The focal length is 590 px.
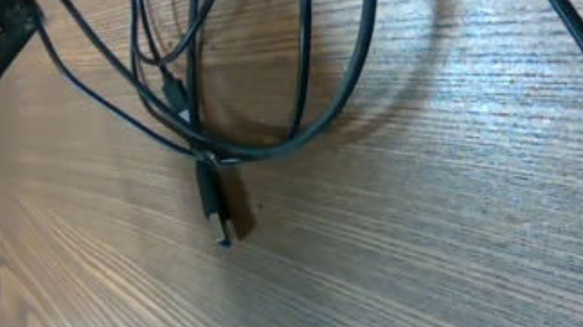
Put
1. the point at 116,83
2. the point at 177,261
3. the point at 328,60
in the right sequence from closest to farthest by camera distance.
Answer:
the point at 328,60
the point at 177,261
the point at 116,83

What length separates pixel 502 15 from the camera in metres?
0.16

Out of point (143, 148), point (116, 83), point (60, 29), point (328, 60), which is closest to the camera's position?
point (328, 60)

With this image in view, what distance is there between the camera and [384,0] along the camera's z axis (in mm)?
190

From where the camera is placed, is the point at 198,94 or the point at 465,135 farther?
the point at 198,94

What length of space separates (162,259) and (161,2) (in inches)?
5.54

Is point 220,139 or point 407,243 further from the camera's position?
point 220,139

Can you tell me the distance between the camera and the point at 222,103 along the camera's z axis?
0.882 feet

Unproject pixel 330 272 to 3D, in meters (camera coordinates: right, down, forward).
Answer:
(0.014, 0.040, 0.213)

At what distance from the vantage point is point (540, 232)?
15.0 cm

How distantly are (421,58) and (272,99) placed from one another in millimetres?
77

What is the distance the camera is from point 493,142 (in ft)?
0.52

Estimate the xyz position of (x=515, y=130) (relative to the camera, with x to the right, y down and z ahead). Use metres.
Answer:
(0.059, -0.009, 0.155)

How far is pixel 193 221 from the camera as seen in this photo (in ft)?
0.96

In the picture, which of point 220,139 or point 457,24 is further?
point 220,139

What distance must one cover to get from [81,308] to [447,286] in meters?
0.34

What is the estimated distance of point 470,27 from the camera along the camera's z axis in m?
0.17

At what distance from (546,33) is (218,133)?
0.519 ft

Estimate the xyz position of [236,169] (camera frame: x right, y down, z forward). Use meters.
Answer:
(-0.025, 0.003, 0.261)

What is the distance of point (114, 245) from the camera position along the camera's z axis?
377mm

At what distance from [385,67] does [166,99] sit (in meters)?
0.15

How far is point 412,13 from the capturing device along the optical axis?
0.592 ft
